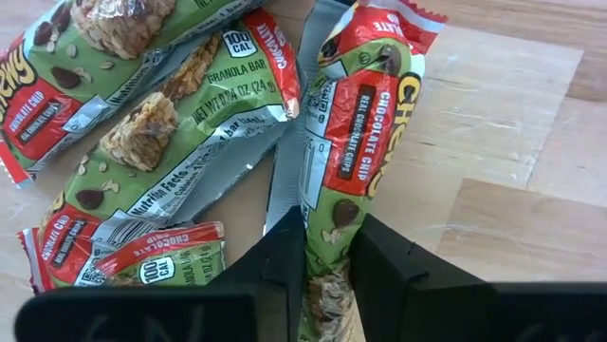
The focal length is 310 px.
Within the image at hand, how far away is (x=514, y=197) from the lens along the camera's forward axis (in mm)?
100

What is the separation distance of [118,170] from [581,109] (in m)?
0.140

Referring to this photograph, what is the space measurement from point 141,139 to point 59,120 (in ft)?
0.114

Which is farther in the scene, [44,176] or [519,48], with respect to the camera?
[44,176]

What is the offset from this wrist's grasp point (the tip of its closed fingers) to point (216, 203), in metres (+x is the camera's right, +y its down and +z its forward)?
(-0.042, -0.006, 0.005)

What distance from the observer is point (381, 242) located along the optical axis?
7.7 centimetres

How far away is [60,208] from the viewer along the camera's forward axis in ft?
0.326

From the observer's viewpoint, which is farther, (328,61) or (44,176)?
(44,176)

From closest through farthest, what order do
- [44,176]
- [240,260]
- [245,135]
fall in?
[240,260] → [245,135] → [44,176]

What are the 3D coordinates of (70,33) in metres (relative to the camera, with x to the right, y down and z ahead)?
(-0.061, -0.036, 0.081)

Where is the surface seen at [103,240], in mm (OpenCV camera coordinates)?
(-67, 24, 103)

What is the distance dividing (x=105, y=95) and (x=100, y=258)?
0.182 feet

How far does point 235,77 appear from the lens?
80mm

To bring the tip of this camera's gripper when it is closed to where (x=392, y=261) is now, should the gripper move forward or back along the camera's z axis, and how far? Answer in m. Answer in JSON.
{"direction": "back", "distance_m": 0.041}

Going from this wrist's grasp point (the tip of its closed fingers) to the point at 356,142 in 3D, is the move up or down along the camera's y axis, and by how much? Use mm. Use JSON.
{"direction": "up", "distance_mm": 25}

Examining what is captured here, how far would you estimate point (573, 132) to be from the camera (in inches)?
3.64

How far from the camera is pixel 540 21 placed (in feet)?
0.282

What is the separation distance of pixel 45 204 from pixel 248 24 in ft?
0.366

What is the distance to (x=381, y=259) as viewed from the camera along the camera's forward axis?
0.073 m

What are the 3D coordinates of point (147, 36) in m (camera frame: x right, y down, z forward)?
(-0.040, -0.034, 0.079)

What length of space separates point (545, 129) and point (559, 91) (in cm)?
1.1

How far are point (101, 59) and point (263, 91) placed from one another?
4.6cm

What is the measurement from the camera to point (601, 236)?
0.100m

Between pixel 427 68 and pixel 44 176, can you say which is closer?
pixel 427 68

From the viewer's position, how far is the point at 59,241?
103mm

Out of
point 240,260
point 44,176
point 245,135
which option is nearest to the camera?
point 240,260

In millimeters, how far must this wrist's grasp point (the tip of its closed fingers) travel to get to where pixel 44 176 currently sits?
114
